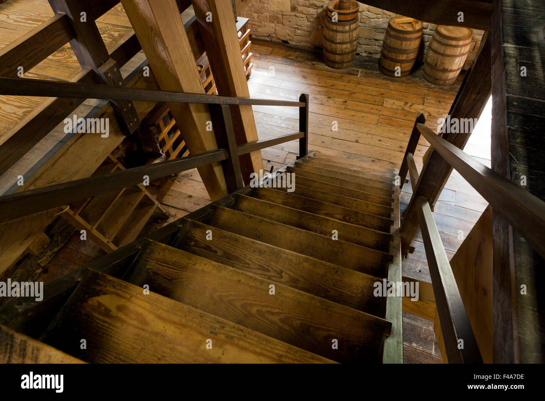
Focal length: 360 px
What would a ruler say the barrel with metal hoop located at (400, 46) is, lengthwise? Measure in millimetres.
around 723mm
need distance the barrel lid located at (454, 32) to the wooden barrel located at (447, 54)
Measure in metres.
About 0.227m apart.
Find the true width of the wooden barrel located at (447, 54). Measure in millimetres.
About 445mm, judging by the image.
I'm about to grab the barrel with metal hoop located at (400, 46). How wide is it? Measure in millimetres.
Probably around 440mm.
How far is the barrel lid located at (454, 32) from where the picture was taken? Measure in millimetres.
Looks like 3896mm.
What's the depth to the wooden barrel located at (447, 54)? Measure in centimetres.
Somewhere near 402.5cm.
